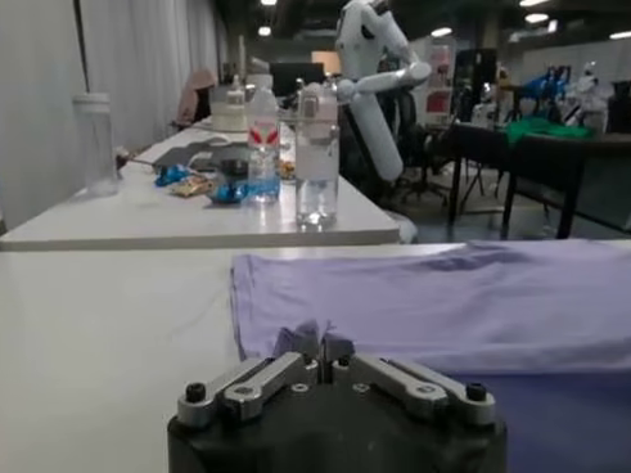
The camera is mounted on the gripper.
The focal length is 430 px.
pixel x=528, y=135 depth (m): 2.4
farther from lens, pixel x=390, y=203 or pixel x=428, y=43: pixel x=428, y=43
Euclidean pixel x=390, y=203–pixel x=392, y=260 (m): 3.4
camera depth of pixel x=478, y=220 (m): 3.5
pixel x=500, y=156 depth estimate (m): 2.6
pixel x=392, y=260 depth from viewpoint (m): 0.5
